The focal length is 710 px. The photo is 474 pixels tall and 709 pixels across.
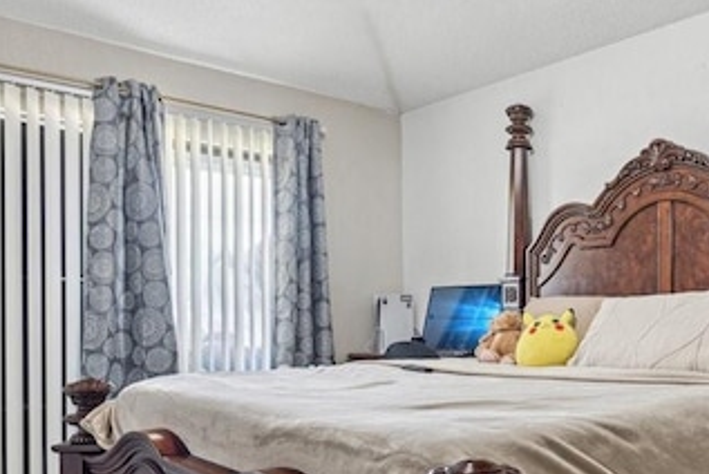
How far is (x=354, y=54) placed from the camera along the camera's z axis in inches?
158

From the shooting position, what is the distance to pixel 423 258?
187 inches

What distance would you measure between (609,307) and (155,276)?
227cm

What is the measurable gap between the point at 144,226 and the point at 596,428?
2942 millimetres

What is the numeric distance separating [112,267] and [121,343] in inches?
14.6

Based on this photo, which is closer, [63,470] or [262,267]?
[63,470]

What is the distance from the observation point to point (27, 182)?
370 cm

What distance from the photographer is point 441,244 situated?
4614mm

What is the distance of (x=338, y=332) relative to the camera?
461 centimetres

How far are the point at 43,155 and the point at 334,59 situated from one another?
4.97 ft

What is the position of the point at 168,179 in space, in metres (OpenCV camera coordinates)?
(-0.95, -0.29, 4.09)

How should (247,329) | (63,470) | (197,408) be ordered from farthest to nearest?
(247,329) → (63,470) → (197,408)

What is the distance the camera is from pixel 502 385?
2188 millimetres

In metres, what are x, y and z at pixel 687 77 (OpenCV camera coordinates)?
(1.58, -0.76, 3.17)

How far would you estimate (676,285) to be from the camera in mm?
3002

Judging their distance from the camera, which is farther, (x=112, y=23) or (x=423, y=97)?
(x=423, y=97)

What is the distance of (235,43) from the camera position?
3.92 meters

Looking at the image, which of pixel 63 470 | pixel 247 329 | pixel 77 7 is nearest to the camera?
pixel 63 470

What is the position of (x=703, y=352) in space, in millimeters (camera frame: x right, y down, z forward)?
(1223, 404, 2290)

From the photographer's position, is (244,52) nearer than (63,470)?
No

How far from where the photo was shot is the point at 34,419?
11.8 ft

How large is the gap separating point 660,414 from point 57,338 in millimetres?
3013

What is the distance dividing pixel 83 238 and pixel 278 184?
3.62 feet
